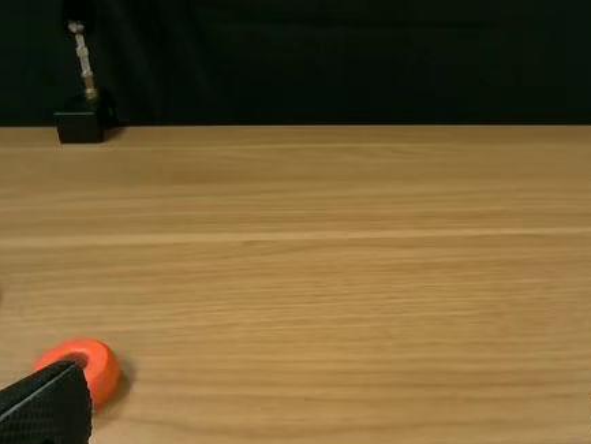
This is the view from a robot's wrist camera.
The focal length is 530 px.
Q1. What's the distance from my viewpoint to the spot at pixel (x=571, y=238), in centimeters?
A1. 41.3 cm

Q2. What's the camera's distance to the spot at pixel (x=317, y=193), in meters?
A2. 0.482 m

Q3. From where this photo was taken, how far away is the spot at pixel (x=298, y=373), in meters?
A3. 0.306 m

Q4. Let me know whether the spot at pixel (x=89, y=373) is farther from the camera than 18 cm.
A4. yes

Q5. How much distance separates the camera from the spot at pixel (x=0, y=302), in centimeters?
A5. 36.7 cm

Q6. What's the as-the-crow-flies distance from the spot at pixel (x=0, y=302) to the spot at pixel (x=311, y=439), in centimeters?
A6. 23.1 cm

